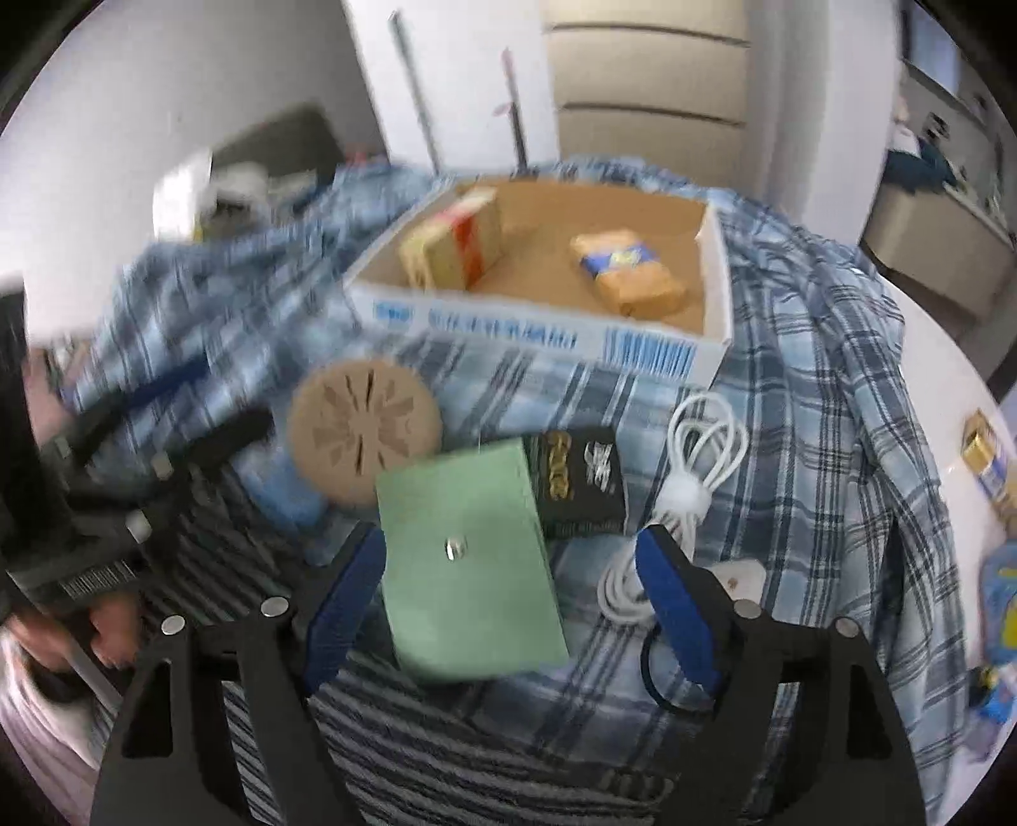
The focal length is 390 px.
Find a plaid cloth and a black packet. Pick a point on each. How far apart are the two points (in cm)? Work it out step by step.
Plaid cloth: pixel (838, 466), depth ≈ 16.0 cm
Black packet: pixel (577, 480), depth ≈ 16.0 cm
Gap in the image plane ≈ 15.8 cm
Depth gap = 16.0 - 16.0 = 0.0 cm
Total distance = sqrt(gap in the image plane^2 + depth gap^2) = sqrt(15.8^2 + 0.0^2) = 15.8 cm
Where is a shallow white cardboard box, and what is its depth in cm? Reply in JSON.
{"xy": [382, 299], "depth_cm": 23.1}
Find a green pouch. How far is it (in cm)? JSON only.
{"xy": [468, 586], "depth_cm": 13.9}
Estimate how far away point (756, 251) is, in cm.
25.4
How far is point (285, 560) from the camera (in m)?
0.160
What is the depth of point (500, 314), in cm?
20.8
